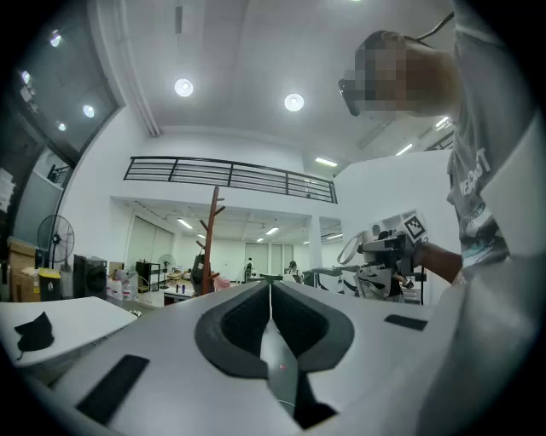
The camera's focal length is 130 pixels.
sensor-to-pixel (x=228, y=113) distance - 3.22 m
depth of pixel (x=203, y=122) - 3.29 m
pixel of the coat rack - (x=207, y=247)
